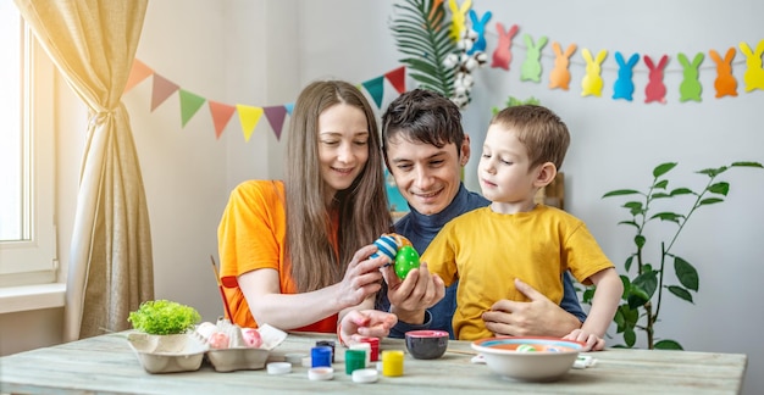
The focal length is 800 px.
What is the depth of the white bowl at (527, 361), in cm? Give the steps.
Endpoints: (472, 347), (583, 348)
Actual size: about 17.7 cm
Size in the image = sqrt((583 - 472)^2 + (348 - 347)^2) = 111 px
Distance from the camera = focal length * actual size / size in the image = 800 * 17.7 / 111 = 127.6 cm
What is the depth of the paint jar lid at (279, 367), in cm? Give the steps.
Endpoints: (266, 368), (292, 368)
Actual size: about 4.5 cm
Size in the image = 292 - 266 = 26 px
Distance from the camera = focal length * actual size / size in the image = 800 * 4.5 / 26 = 138.5 cm
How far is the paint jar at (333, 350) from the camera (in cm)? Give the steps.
Endpoints: (316, 341), (335, 361)
Actual size: about 5.4 cm
Size in the image = sqrt((335 - 316)^2 + (361 - 341)^2) = 28 px
Distance from the camera = focal length * actual size / size in the image = 800 * 5.4 / 28 = 154.3 cm
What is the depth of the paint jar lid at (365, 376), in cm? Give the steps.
Endpoints: (351, 375), (379, 375)
Actual size: about 4.6 cm
Size in the image = 379 - 351 = 28 px
Distance from the camera = focal length * actual size / size in the image = 800 * 4.6 / 28 = 131.4 cm
